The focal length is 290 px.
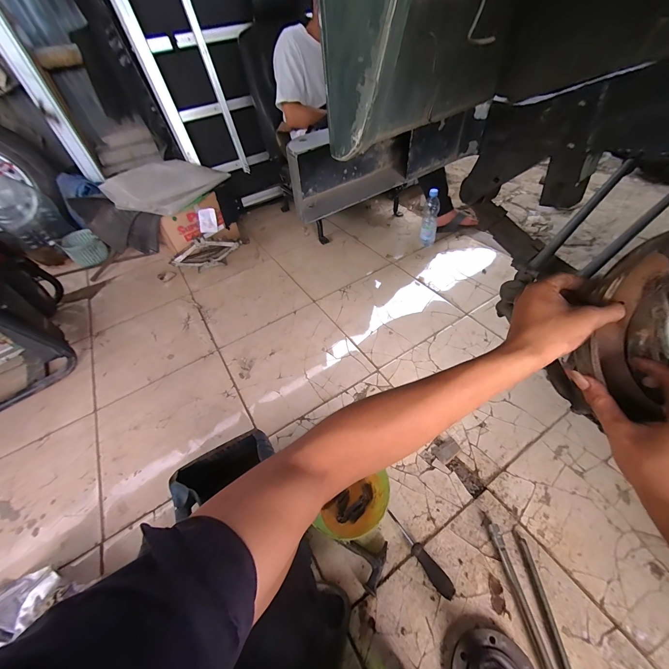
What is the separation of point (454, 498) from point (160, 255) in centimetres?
140.5

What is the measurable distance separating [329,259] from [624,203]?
1.411 metres

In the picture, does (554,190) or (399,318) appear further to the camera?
(399,318)

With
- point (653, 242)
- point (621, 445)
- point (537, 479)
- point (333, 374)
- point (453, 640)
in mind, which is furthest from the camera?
point (333, 374)

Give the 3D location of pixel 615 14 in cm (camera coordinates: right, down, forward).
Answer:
(37.1, -42.2, 37.7)

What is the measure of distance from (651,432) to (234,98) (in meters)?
1.854

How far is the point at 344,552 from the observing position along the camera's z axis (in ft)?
1.944

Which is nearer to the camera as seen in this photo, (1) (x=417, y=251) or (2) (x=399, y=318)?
(2) (x=399, y=318)

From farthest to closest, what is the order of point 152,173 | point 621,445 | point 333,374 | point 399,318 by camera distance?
1. point 152,173
2. point 399,318
3. point 333,374
4. point 621,445

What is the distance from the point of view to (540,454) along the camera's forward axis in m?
0.687

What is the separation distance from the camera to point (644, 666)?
45.9 centimetres

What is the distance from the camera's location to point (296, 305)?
1.106 m

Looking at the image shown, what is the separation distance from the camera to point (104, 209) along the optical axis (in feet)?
3.949

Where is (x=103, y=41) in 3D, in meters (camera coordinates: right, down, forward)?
(-1.100, -1.396, 1.361)

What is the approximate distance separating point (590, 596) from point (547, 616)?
3.70 inches

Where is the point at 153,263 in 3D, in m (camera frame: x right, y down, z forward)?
(-0.822, -0.325, 1.297)

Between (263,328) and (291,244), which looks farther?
(291,244)

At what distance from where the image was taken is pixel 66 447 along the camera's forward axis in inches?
31.16

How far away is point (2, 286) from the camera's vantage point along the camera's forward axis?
832mm

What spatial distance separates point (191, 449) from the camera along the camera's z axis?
30.39 inches

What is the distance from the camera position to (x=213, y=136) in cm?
145.5

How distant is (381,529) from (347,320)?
631 mm

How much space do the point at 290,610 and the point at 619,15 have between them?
30.42 inches
